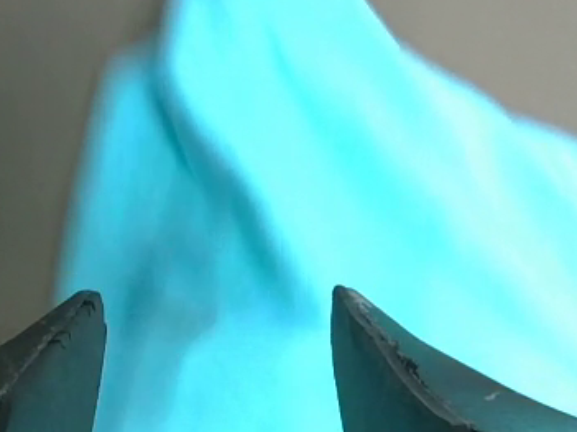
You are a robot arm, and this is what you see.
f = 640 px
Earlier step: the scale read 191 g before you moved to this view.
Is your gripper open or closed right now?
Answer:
Your gripper is open, with a clear gap between its two fingers.
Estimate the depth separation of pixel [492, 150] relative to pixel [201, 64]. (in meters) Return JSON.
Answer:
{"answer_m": 0.051}
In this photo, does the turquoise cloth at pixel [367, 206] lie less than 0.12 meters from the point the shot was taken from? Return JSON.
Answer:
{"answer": false}
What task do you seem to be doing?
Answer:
Probably picking up or folding fabric.
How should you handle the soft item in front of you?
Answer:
Pinch a raised fold or an edge gently and lift it slowly so that it doesn't slip or bunch up.
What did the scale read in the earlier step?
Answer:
The scale read 191 g.
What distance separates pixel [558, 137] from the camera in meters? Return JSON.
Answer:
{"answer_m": 0.261}
